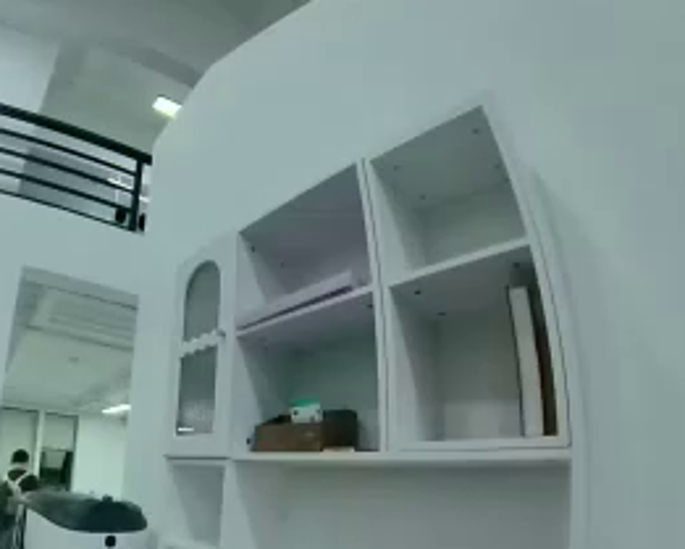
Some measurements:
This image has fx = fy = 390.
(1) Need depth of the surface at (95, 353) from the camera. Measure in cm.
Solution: 336.2
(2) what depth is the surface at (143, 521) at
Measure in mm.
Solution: 1281
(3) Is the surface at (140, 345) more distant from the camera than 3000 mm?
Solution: no
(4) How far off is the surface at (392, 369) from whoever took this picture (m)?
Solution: 0.756
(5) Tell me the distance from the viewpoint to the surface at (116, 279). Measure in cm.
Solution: 232.6
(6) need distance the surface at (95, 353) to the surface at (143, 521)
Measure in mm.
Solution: 2661
